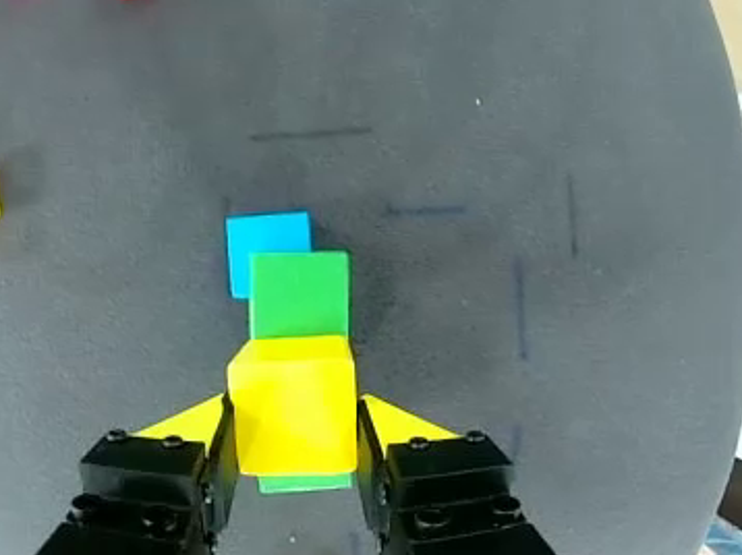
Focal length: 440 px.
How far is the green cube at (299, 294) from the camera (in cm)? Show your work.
Actual size ≈ 2.9 cm
Edge pixels: (249, 296), (346, 293)
Apparent size = √((346 − 249)² + (296 − 293)²) = 97 px
Distance = focal length × actual size ÷ apparent size = 440 × 2.9 ÷ 97 = 13.2 cm
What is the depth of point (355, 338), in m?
0.19
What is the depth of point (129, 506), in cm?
6.3
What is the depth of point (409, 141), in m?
0.19
